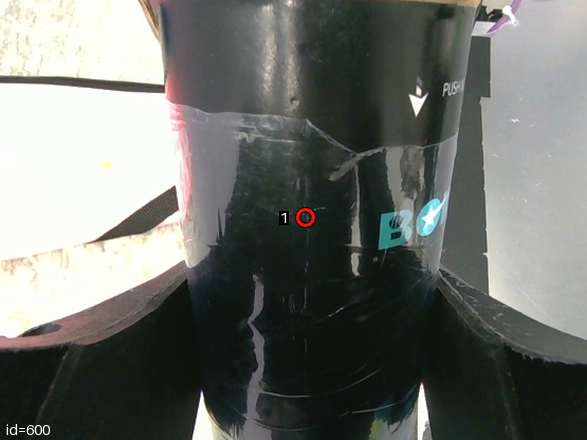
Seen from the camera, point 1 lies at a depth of 7.4 cm.
